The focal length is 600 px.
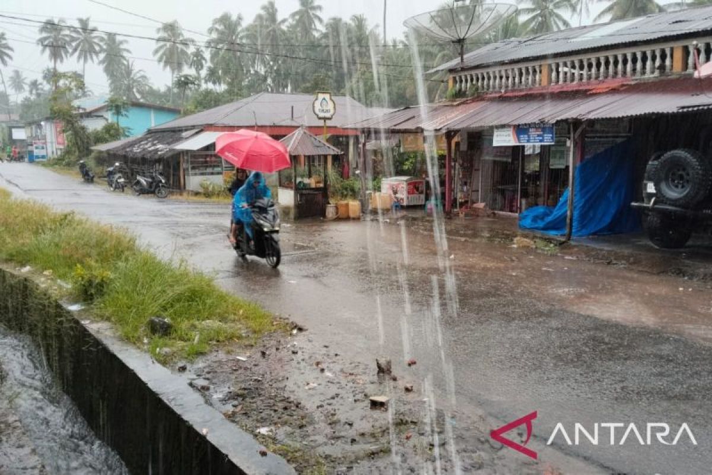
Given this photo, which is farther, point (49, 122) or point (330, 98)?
point (49, 122)

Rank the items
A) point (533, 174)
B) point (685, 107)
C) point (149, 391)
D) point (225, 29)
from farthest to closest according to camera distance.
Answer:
point (225, 29)
point (533, 174)
point (685, 107)
point (149, 391)

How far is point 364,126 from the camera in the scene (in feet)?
57.4

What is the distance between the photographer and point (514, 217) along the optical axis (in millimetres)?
16000

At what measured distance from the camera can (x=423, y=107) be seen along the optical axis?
1745cm

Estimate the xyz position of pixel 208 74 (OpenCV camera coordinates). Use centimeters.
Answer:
(-1404, -1551, 5703)

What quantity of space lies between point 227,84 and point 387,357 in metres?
51.8

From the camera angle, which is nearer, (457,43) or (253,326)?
(253,326)

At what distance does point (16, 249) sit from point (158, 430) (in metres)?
5.29

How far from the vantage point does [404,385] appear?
4789 millimetres

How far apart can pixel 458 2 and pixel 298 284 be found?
9826 mm

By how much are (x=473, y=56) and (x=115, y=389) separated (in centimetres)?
1514

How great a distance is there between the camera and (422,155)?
2127cm

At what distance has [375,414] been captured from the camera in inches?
164

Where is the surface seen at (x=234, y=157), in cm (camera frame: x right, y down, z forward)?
(-195, -128, 959)

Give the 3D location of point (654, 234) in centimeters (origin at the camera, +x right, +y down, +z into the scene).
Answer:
(549, -6, 1100)

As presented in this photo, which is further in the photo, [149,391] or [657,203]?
[657,203]

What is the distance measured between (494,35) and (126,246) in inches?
1612

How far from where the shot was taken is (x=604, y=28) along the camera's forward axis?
1476 centimetres

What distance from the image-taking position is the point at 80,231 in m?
7.99

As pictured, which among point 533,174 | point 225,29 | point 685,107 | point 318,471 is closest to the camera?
point 318,471

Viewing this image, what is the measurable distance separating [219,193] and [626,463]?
22.9 metres

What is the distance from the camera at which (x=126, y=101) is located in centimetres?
4459
